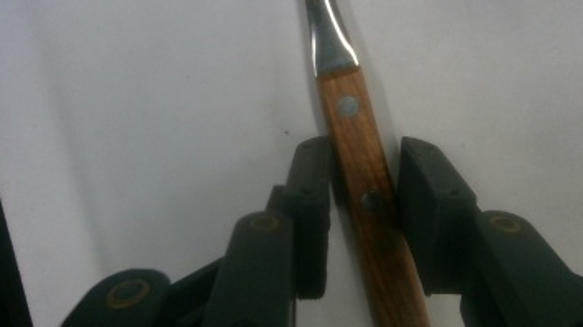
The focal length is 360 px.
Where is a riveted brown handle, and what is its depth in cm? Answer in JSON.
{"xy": [394, 296], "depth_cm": 9.8}
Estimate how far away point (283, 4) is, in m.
0.110
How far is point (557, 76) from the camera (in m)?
0.110
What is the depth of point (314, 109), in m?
0.110
